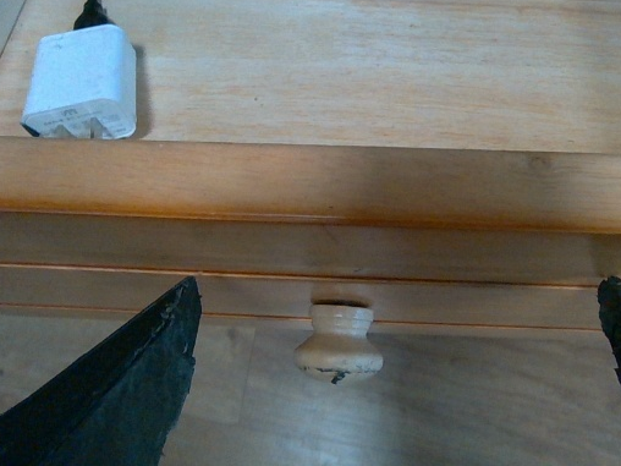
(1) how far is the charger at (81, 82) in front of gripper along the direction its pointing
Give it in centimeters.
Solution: about 9.9 cm
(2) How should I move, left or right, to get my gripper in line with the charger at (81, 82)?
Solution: left
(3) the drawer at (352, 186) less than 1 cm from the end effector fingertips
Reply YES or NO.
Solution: NO
